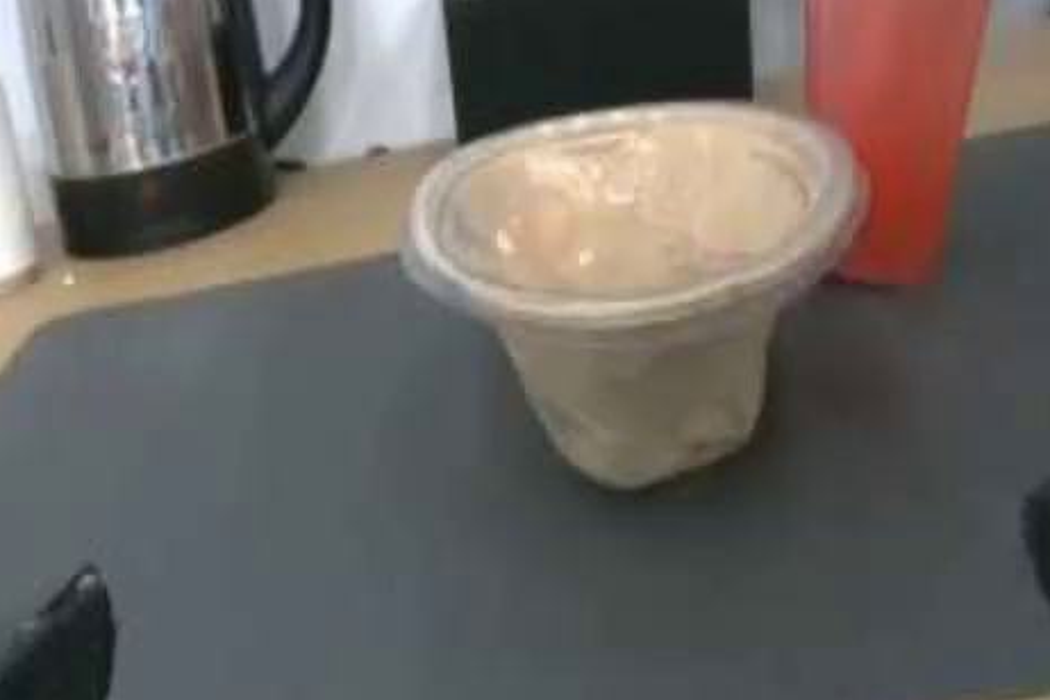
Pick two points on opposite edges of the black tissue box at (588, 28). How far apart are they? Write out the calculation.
True size: about 19.7 cm
Edge pixels: (449, 49), (748, 5)
Size in pixels = sqrt((748 - 449)^2 + (49 - 5)^2) = 302 px
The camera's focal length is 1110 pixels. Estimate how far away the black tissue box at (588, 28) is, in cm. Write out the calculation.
Distance = focal length * true size / size in pixels = 1110 * 19.7 / 302 = 72.4 cm
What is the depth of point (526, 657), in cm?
30.1
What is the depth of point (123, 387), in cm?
52.4
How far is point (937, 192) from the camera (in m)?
0.447
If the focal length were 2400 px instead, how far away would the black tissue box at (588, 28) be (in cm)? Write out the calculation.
Distance = focal length * true size / size in pixels = 2400 * 19.7 / 302 = 156.6 cm
